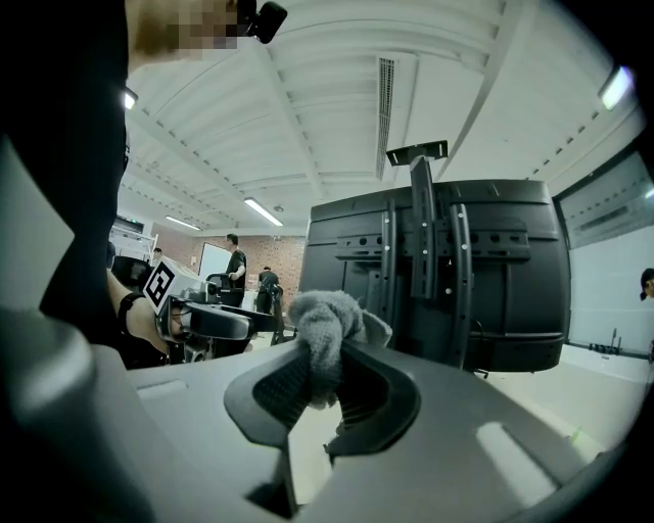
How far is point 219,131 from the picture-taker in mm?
1378

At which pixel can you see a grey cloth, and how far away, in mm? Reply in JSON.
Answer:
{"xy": [325, 328], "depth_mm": 93}

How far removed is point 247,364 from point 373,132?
6.736 ft

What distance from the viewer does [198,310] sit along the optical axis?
0.137m

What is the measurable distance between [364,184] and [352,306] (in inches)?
104.72

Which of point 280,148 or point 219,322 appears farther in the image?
point 280,148

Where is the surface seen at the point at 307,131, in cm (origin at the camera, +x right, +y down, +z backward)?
(-24.8, -150.5, -149.2)

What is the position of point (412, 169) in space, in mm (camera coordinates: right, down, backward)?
(316, -342, -491)

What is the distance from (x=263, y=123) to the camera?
4.402 ft

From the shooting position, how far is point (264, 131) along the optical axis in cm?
146.3

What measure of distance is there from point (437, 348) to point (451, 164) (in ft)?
6.862

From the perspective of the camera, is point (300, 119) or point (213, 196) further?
point (213, 196)

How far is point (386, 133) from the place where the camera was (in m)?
1.133

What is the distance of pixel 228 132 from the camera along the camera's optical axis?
141.6cm

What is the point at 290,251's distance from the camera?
397.4cm

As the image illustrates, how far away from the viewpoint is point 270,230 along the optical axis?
4.189 m

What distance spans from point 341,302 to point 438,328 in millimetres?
490

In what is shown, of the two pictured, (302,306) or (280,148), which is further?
(280,148)
